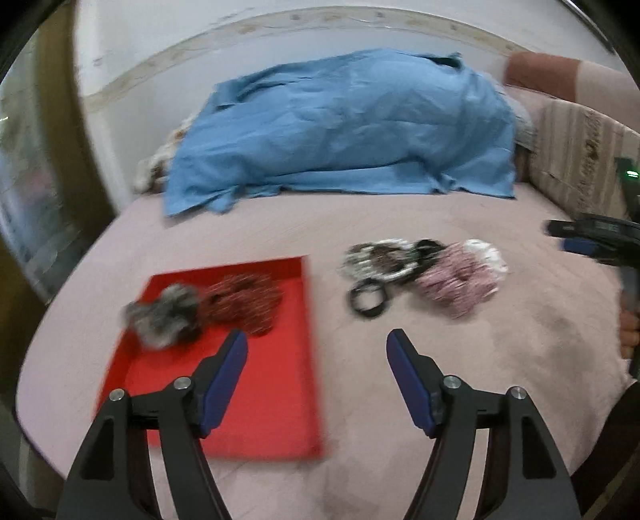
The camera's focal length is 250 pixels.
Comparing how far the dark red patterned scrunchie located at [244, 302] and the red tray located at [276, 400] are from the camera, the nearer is the red tray.
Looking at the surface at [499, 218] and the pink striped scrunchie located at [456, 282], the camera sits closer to the pink striped scrunchie located at [456, 282].
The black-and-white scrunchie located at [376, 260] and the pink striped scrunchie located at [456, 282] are 10.9 centimetres apart.
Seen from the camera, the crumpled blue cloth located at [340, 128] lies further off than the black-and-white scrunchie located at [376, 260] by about 17.7 centimetres.
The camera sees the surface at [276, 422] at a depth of 18.2 centimetres.
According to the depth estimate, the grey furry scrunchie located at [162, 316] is 22.6 centimetres from the camera.
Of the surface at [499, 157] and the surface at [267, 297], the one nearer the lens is the surface at [267, 297].
